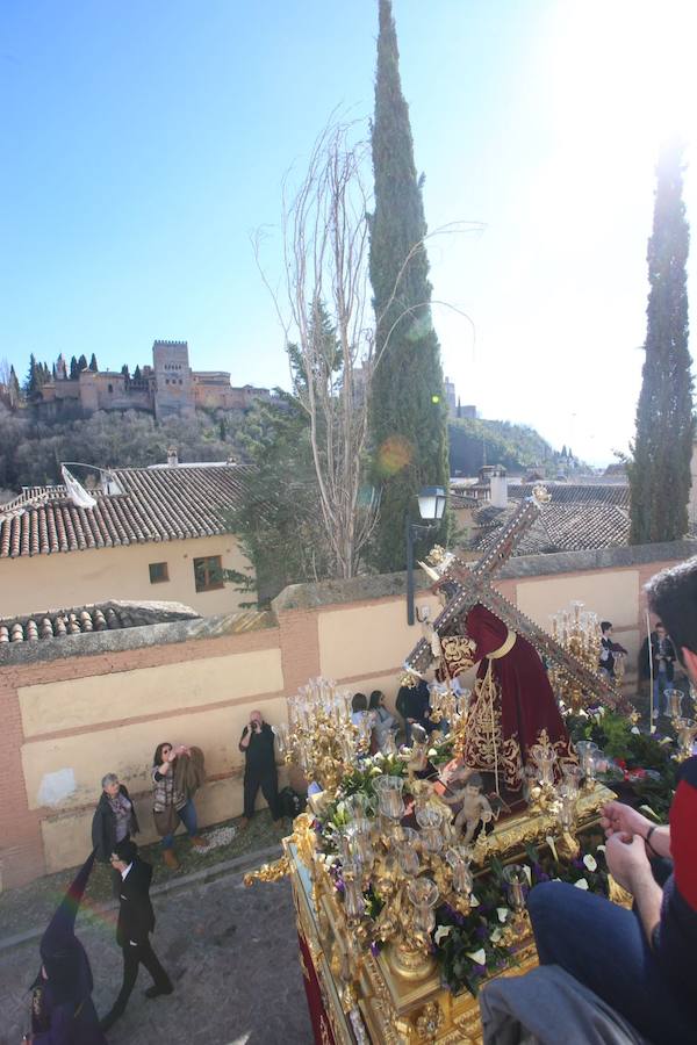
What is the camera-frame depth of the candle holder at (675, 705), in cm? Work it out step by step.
Edges: (673, 687), (673, 719)
Real size across the view ≈ 22.7 cm
Size in the image = 719 - 687 = 32 px
Focal length ≈ 540 px
Depth = focal length * real size / size in the image = 540 * 22.7 / 32 = 383.1 cm
